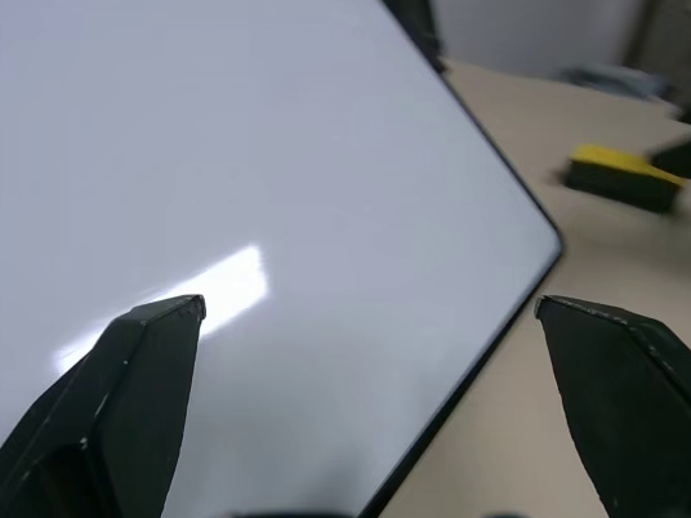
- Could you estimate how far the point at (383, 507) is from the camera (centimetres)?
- 14.9 cm or so.
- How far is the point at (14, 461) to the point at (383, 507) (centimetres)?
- It comes to 11.6 cm.
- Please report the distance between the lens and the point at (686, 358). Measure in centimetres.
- Its depth is about 6.9 cm.
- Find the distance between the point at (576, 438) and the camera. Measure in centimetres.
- Close to 8.8 cm.
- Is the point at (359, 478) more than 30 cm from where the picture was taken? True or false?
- false
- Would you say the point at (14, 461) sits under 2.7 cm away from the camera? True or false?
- false
